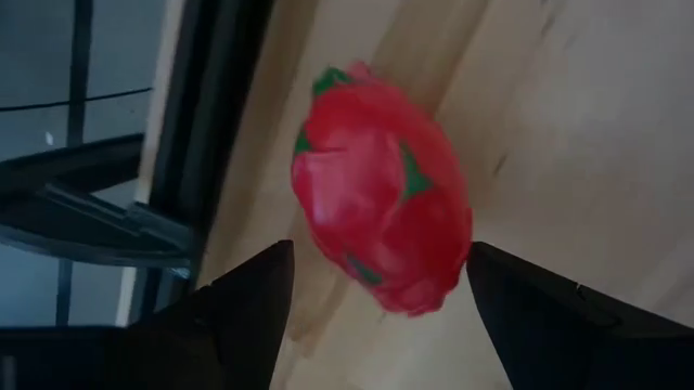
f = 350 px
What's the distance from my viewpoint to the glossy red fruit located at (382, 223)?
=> 88mm
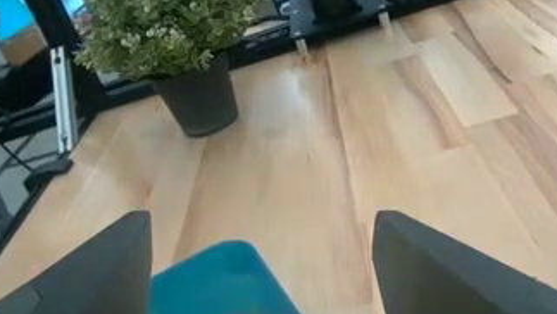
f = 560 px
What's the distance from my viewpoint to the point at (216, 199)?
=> 478mm
